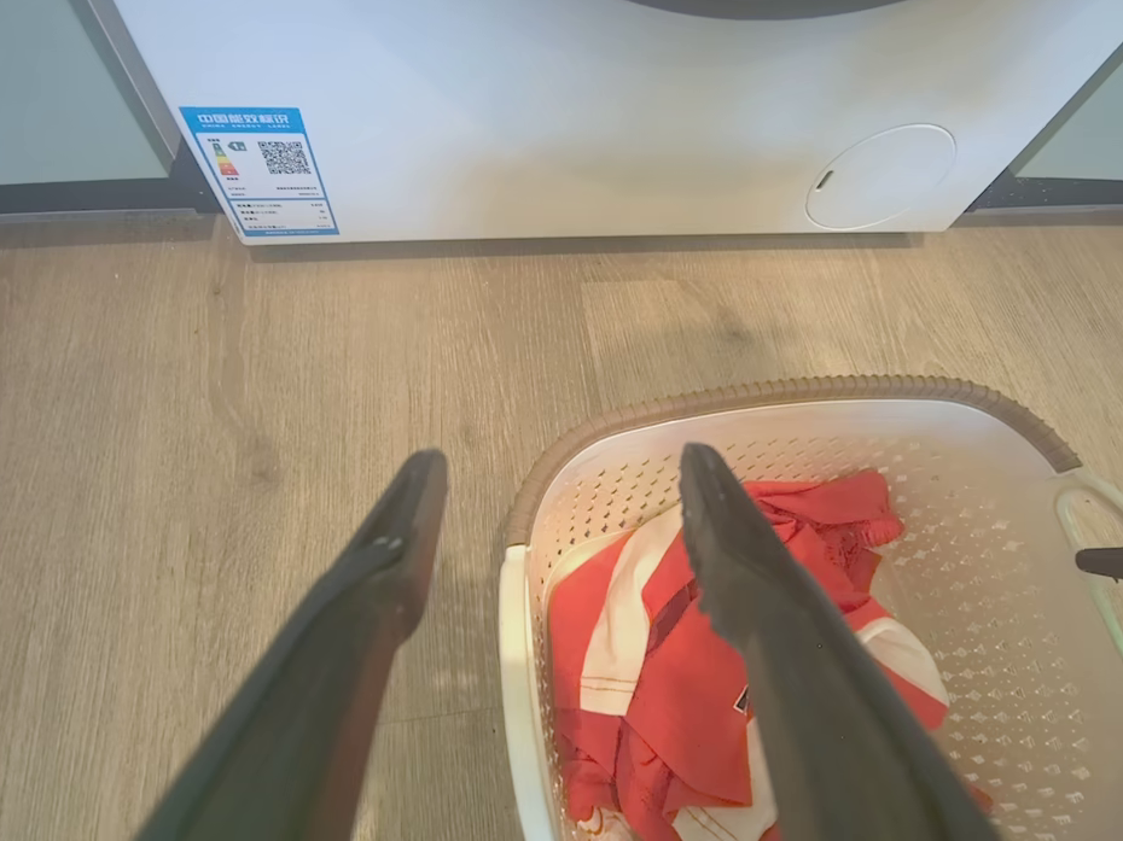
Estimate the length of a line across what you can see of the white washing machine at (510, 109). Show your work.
True size ≈ 60.1 cm
Endpoints: (150, 109), (1063, 109)
Size in pixels = 1063 - 150 = 913 px
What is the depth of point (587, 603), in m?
0.339
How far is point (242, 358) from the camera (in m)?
0.425
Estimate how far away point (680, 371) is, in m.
0.464
